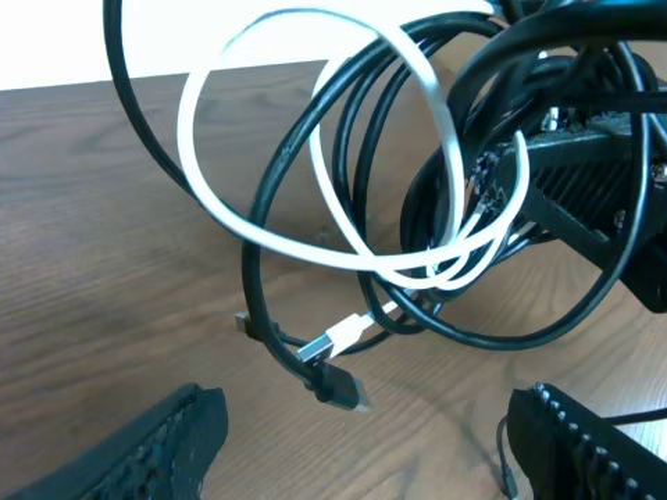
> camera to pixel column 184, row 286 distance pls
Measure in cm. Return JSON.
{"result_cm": 40.5}
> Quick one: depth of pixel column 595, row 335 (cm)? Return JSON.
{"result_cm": 52.5}
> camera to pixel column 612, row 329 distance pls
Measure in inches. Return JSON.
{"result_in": 21.2}
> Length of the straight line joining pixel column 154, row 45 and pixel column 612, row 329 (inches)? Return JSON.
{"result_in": 26.0}
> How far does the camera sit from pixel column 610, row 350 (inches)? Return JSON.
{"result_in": 20.3}
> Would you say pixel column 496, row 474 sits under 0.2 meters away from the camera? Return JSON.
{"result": false}
